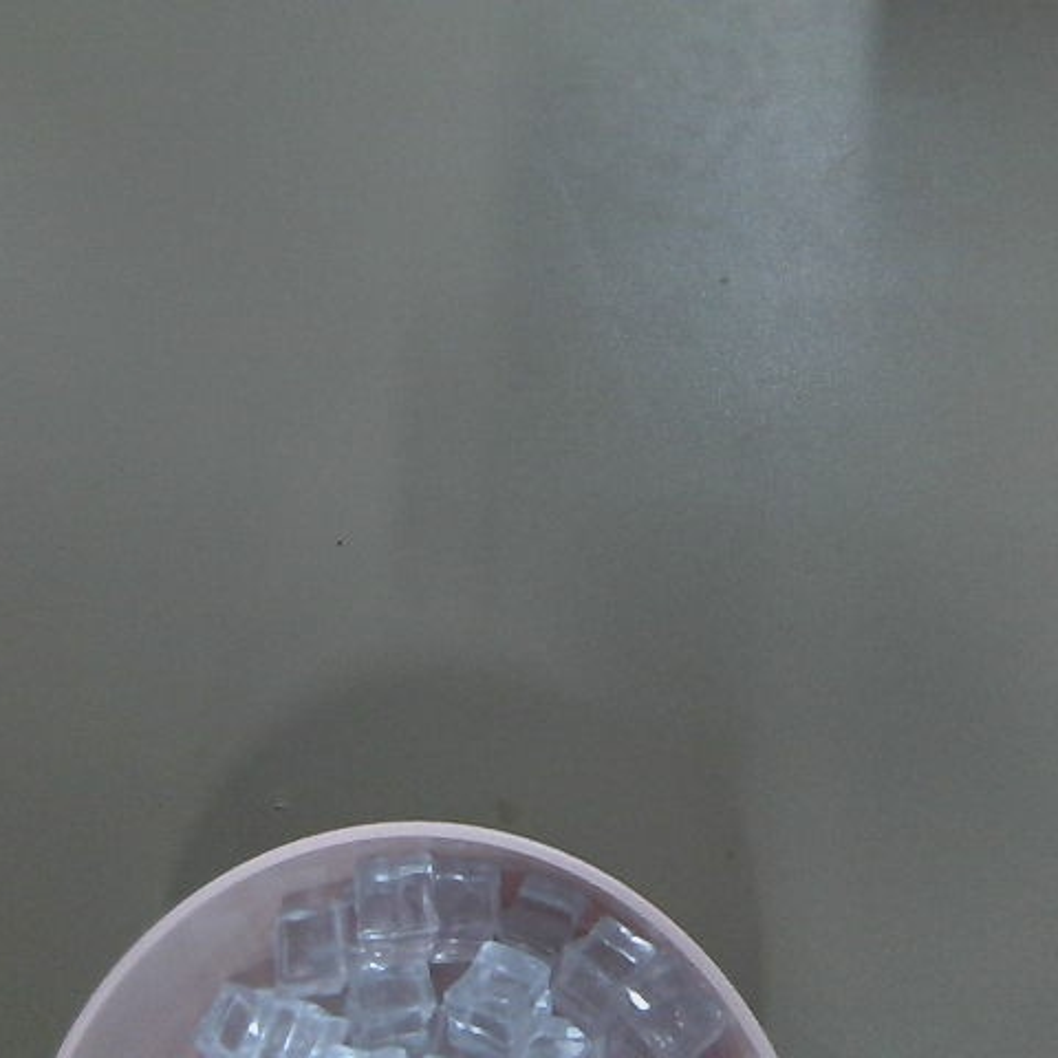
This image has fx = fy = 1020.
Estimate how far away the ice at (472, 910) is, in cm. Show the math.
Actual span ≈ 1.7 cm
Endpoints: (438, 909), (498, 911)
Span in pixels = √((498 - 438)² + (911 - 909)²) = 60 px
Distance from the camera = focal length · actual span / span in pixels = 1020 · 1.7 / 60 = 28.9 cm
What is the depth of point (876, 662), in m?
0.351
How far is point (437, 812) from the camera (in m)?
0.355
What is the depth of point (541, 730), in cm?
35.6
